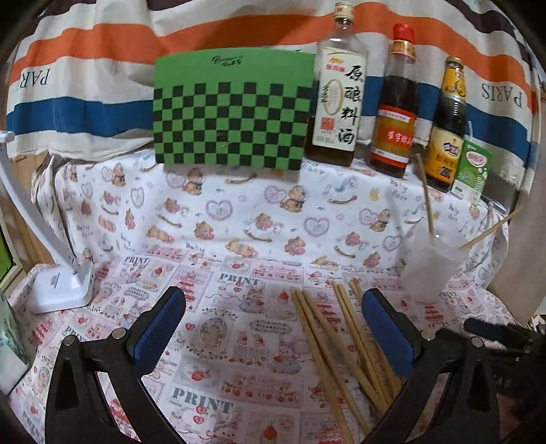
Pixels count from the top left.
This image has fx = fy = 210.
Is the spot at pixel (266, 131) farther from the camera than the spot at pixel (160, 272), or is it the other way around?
the spot at pixel (160, 272)
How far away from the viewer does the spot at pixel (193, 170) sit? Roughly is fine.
0.25 metres
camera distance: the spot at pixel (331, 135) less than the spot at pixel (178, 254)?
yes
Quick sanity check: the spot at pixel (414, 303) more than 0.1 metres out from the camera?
yes
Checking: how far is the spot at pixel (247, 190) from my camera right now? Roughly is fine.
0.25 metres
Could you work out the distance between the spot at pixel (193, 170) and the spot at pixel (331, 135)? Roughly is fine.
0.18 metres
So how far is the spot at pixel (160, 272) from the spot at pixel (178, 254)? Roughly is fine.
0.05 metres
